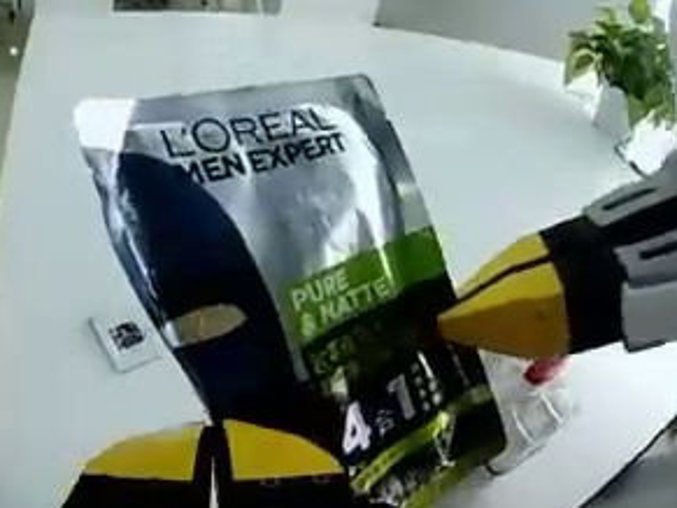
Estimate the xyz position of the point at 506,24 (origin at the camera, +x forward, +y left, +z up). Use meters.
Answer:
(2.750, -1.138, 1.365)

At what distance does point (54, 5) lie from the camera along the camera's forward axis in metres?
1.780

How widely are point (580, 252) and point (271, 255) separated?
10.7cm

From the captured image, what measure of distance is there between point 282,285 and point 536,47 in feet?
9.944

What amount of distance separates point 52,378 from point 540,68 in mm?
1687

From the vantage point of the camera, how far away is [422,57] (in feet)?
3.831

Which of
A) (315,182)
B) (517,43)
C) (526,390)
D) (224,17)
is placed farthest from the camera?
(517,43)

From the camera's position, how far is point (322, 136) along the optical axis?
0.527 feet

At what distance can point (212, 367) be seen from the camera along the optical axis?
0.126 m

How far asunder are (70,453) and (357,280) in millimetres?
252

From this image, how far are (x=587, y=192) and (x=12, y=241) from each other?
0.899 meters

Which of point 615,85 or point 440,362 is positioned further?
point 615,85

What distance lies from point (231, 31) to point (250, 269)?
1004 mm

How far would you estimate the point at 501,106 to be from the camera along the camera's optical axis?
104.4cm

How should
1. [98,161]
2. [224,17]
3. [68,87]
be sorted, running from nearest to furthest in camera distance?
[98,161], [68,87], [224,17]

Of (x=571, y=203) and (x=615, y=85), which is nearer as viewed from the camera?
(x=571, y=203)

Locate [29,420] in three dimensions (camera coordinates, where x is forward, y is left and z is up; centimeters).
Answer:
(28.1, 20.6, -12.5)

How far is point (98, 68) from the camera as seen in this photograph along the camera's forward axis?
701 millimetres

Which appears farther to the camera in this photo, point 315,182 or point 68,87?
point 68,87

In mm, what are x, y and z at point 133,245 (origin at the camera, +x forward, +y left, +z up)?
(120, 53, 2)

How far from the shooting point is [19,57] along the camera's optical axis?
2.228 metres

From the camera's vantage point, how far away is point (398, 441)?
15.7 cm

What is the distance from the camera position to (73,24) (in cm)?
84.2
